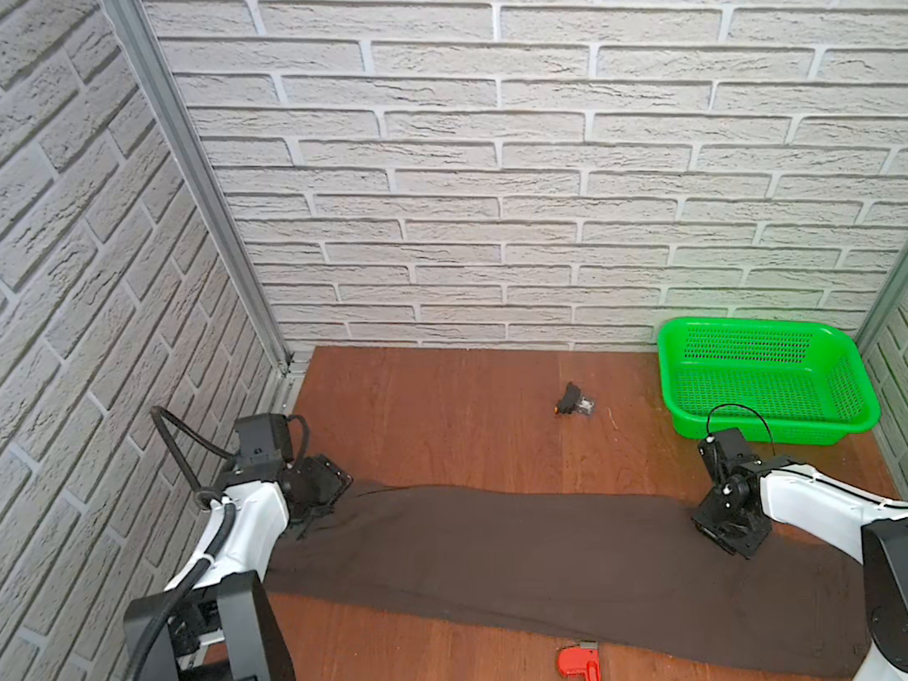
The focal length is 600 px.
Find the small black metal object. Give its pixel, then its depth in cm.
(572, 401), 115.5 cm
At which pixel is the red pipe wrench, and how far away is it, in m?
(579, 661), 0.842 m
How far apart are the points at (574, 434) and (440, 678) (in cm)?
48.4
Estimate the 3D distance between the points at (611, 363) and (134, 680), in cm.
99.4
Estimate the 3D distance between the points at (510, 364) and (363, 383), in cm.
29.7
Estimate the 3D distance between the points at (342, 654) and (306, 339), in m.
0.665
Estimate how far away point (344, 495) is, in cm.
84.6
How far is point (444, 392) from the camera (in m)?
1.186
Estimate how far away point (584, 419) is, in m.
1.152
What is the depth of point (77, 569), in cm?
71.6
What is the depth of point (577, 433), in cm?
113.0
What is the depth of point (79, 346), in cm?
71.3
